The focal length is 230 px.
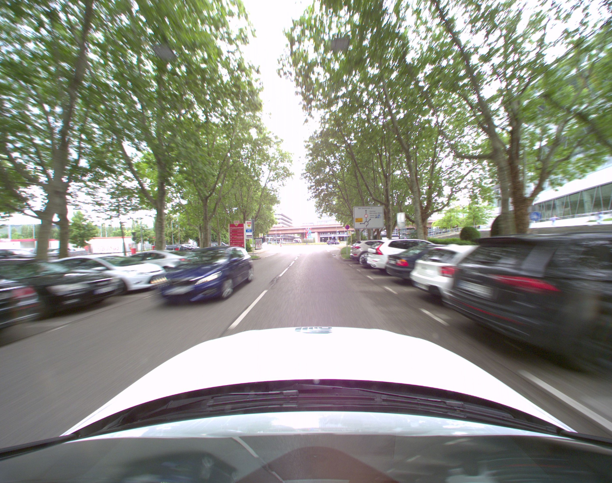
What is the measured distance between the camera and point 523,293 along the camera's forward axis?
2839mm

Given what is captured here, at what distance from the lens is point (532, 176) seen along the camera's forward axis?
22.0m

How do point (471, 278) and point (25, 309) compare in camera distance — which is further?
point (25, 309)

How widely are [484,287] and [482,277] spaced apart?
15 cm

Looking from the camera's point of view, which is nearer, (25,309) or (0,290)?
(0,290)

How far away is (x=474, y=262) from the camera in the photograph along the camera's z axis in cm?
350

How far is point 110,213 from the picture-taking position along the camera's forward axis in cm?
2299

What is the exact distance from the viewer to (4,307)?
12.4ft

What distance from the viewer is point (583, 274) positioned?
8.97 feet

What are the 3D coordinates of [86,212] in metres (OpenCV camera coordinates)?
(-21.12, -2.54, 21.63)

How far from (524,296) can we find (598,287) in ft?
2.75

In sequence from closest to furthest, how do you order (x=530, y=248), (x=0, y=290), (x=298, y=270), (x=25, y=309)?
(x=530, y=248) → (x=0, y=290) → (x=25, y=309) → (x=298, y=270)

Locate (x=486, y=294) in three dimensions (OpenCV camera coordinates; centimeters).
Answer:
(246, 75, 320)

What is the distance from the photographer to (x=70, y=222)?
38295mm

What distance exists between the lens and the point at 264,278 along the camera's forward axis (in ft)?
31.8

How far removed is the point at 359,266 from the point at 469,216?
55.6 m

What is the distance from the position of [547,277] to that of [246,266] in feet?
25.2

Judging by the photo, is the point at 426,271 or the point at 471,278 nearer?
the point at 471,278

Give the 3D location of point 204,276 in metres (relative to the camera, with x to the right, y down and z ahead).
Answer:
(-2.91, 0.98, 6.27)

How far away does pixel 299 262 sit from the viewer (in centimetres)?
1712

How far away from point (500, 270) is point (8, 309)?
7.60 m

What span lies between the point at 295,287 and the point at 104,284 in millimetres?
5267

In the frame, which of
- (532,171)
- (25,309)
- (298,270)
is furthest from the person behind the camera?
(532,171)
